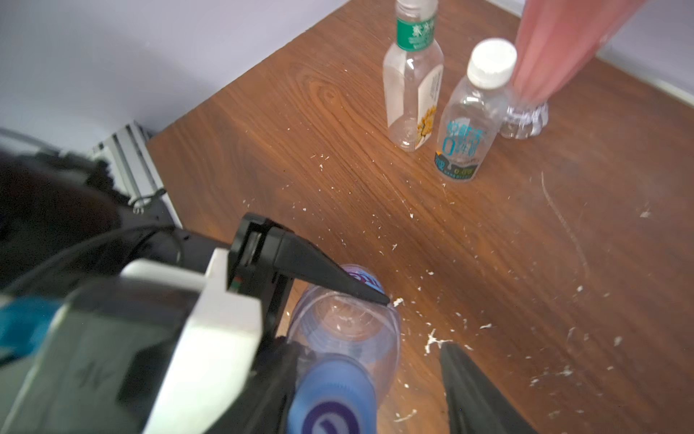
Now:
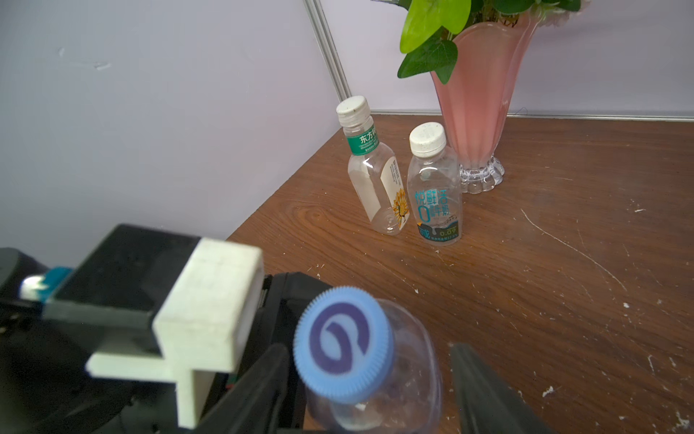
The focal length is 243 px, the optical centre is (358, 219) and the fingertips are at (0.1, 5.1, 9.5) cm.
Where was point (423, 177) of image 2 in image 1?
[465, 106]
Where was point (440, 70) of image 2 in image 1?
out of view
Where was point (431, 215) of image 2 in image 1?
[455, 150]
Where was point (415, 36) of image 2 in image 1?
out of view
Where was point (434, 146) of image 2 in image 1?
[496, 78]
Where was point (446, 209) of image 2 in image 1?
[472, 151]
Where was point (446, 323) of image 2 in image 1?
[427, 251]
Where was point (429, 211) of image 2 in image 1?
[455, 145]
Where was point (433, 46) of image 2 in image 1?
out of view
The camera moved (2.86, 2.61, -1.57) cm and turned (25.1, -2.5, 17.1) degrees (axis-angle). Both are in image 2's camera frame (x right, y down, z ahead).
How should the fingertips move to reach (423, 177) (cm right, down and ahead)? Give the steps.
In image 1: (465, 106)
Lens distortion: small, but non-square pixels can throw off triangulation
Depth ≈ 30.2 cm
Right of the camera ≈ 8.0 cm
Down from the camera ≈ -4.9 cm
From the fingertips = (right, down, depth) − fingertips = (8.0, -4.9, 30.2) − (0.1, 5.1, 9.5) = (7.9, -10.0, 20.7) cm
Would the fingertips close on that exact spot? no
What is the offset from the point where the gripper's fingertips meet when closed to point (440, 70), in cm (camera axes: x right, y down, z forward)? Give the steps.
In image 1: out of view, so can't triangulate
Depth ≈ 24.5 cm
Right of the camera ≈ 8.2 cm
Down from the camera ≈ -14.0 cm
From the fingertips = (right, down, depth) − fingertips = (8.2, -14.0, 24.5) − (0.1, 5.1, 9.5) = (8.1, -19.1, 15.0) cm
Would the fingertips close on that exact spot? no
